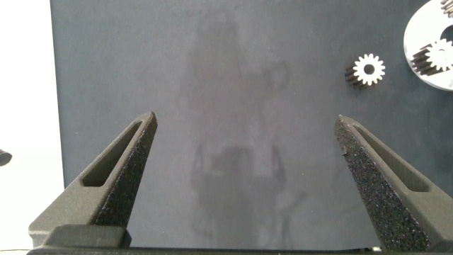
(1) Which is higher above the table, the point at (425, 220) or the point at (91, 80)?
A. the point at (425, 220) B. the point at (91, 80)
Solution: A
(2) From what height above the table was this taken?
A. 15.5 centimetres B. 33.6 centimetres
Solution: B
